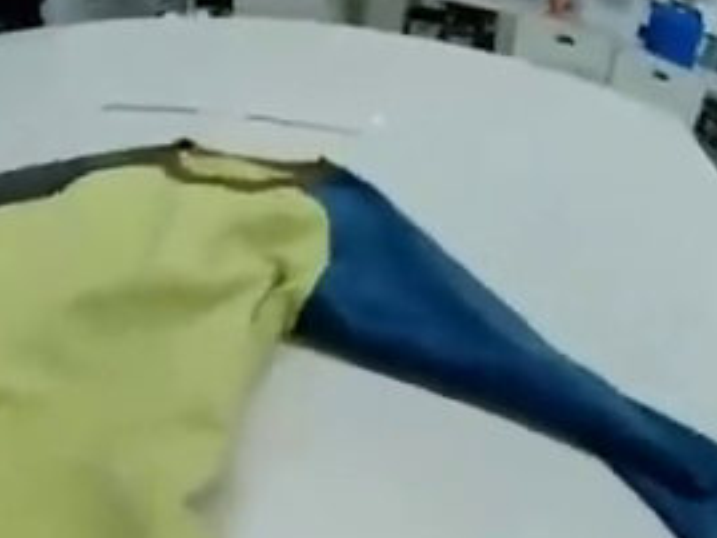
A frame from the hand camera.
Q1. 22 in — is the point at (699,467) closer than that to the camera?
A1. Yes.

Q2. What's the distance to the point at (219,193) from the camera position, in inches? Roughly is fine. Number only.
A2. 13

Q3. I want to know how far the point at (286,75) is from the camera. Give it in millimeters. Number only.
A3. 697

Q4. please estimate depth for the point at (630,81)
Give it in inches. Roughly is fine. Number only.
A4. 81

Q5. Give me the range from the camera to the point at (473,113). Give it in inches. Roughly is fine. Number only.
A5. 25

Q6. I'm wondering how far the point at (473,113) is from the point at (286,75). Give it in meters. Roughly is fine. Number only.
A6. 0.23

